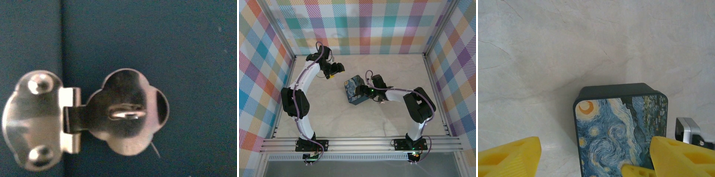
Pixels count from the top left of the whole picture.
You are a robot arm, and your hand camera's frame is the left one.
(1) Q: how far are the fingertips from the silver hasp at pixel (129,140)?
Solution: It measures 0.8 cm.
